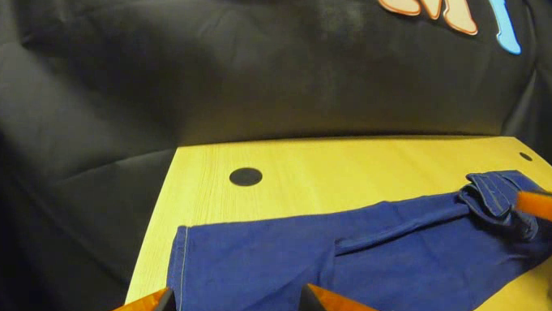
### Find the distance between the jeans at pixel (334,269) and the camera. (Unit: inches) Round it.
About 10 inches.

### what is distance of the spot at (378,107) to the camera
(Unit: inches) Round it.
Approximately 22 inches.

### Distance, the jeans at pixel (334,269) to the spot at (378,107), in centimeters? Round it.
That's roughly 44 centimeters.

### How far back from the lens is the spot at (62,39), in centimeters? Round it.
Its depth is about 31 centimeters.

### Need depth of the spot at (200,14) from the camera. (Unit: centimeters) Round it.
Maybe 37 centimeters.

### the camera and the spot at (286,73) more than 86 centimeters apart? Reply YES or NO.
NO

